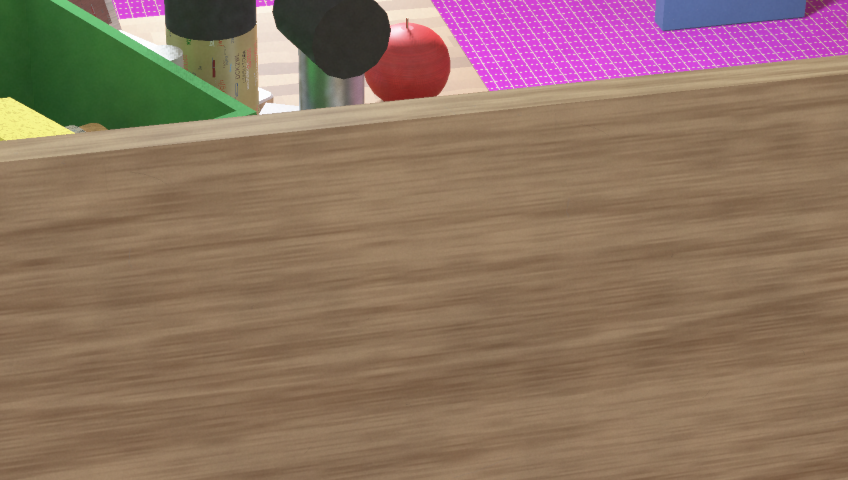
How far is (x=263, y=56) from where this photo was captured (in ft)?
6.69

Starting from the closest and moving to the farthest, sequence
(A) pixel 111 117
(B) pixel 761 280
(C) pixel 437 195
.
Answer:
(C) pixel 437 195, (B) pixel 761 280, (A) pixel 111 117

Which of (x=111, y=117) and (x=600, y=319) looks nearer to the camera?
(x=600, y=319)

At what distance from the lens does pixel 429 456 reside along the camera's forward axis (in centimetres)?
104.6

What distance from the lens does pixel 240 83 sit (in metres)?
1.75

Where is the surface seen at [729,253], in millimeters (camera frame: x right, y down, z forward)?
(150, 7, 1031)

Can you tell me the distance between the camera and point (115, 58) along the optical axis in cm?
155.2

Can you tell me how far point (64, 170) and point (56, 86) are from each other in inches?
29.13

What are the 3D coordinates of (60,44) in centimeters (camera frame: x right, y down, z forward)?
(-28.0, -15.0, 161.2)

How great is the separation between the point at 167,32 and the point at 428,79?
0.918 feet

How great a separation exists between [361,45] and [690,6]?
2168 millimetres

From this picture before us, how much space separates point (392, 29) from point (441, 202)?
966 mm

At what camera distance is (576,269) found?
101.2 cm

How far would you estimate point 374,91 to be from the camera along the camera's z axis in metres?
1.93

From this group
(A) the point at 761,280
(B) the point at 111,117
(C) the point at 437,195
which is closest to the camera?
(C) the point at 437,195

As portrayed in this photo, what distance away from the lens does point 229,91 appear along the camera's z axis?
5.715ft

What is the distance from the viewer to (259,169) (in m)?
0.94

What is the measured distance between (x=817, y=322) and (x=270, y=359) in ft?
0.93

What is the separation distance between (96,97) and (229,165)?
2.238 ft

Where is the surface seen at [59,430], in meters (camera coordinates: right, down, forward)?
(-0.171, 0.089, 0.983)

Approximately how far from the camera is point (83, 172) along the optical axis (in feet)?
3.02

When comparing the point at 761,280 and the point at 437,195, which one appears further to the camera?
the point at 761,280

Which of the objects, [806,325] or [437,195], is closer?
[437,195]
